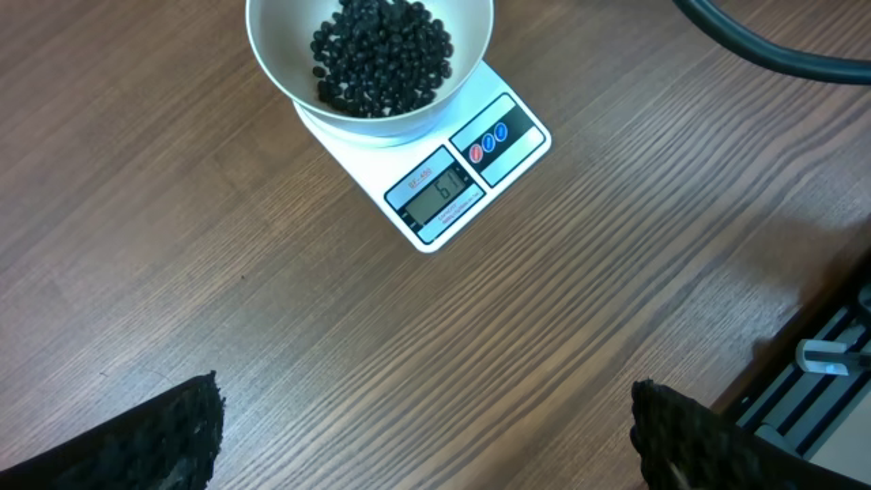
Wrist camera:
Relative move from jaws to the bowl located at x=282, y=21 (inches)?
left 4.6; up 3.1; forward 11.7

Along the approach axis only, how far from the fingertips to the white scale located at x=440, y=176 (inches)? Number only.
11.1

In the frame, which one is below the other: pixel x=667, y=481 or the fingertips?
pixel x=667, y=481

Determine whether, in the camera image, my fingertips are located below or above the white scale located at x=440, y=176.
below

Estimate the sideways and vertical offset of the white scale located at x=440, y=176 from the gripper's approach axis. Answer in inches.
right 0.1; down 1.4

